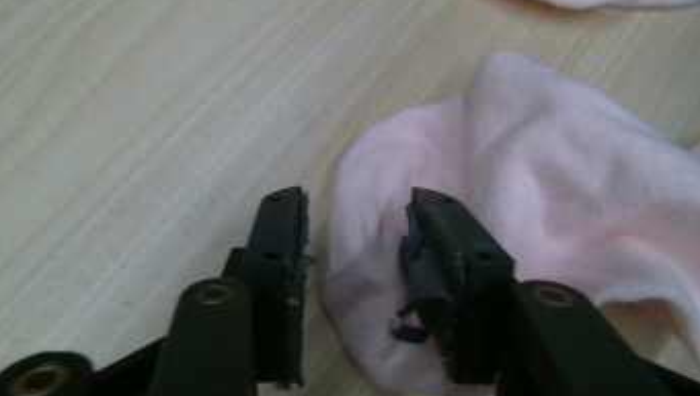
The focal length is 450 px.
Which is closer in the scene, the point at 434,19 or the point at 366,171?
the point at 366,171

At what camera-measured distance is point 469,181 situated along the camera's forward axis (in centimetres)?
10.9

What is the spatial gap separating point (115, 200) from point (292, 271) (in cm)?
6.8

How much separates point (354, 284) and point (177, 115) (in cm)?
7.3

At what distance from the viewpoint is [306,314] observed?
0.109m

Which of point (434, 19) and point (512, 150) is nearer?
point (512, 150)

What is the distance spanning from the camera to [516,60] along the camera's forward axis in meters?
0.114

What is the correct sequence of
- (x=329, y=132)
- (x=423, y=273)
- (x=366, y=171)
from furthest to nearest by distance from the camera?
(x=329, y=132) > (x=366, y=171) > (x=423, y=273)

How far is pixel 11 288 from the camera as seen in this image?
0.107 metres

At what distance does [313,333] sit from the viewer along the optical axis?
0.363 ft

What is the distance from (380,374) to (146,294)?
62mm

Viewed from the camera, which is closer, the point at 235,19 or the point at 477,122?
the point at 477,122

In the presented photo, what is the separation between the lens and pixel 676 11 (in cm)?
15.5

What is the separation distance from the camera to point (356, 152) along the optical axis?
11.5cm

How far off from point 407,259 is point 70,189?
0.092 m

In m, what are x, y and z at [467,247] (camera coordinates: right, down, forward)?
(0.020, 0.008, 0.077)

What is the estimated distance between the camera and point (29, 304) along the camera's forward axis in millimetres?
107

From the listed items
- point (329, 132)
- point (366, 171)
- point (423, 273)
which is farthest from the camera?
point (329, 132)

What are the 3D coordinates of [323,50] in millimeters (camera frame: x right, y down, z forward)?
(-8, -45, 137)

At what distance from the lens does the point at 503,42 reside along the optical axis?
145 mm

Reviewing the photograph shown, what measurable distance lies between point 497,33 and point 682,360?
101 millimetres

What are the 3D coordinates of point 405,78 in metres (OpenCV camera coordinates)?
(0.017, -0.036, 0.137)

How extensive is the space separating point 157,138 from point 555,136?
10.2cm
